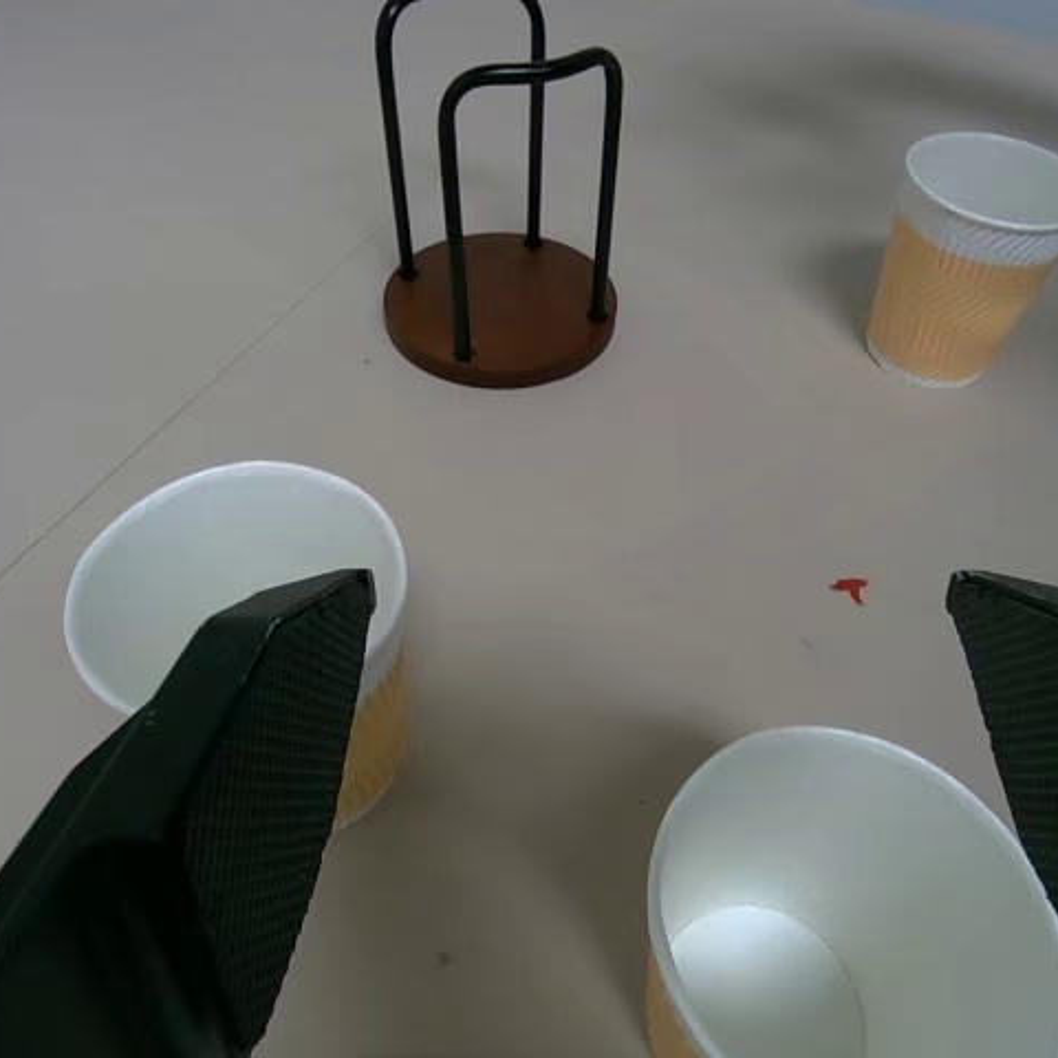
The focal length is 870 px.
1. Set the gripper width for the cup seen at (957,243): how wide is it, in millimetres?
60 mm.
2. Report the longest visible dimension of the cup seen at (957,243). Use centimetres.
10.0 cm.
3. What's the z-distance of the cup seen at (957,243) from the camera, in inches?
12.7 in.
